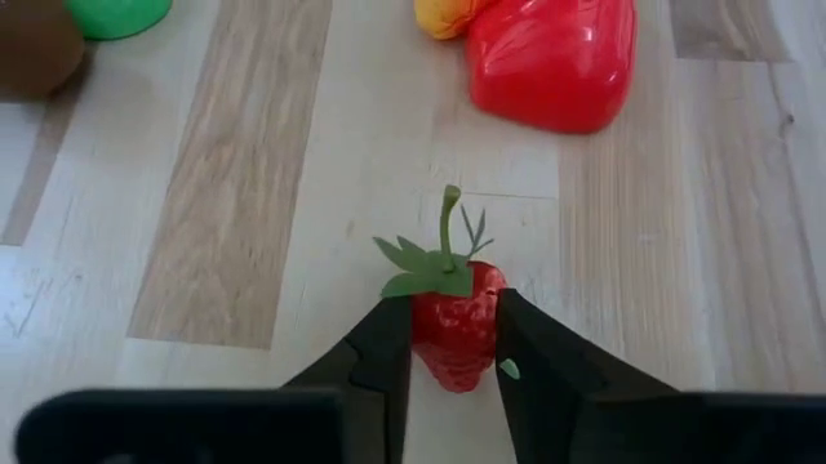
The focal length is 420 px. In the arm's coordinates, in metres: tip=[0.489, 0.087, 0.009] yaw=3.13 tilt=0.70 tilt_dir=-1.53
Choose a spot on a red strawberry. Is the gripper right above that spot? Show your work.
Red strawberry: pixel (454, 328)
Where the gripper would land: (453, 303)
Error right in the picture ~ -0.001 m
Error up in the picture ~ -0.007 m
Picture right, in the arm's axes = (cos(yaw), sin(yaw)) = (cos(3.13), sin(3.13)) = (-1.000, 0.012)
Picture up, in the arm's axes = (-sin(yaw), cos(yaw)) = (-0.012, -1.000)
Move = error right * picture right + error up * picture up = -0.001 * (-1.000, 0.012) + (-0.007) * (-0.012, -1.000) = (0.001, 0.007) m
Target = tip + move = (0.489, 0.087) + (0.001, 0.007) = (0.490, 0.094) m
Distance to move = sqrt(0.001**2 + 0.007**2) = 0.007 m
Lined up (within 0.02 m)? 0.007 < 0.02, so yes
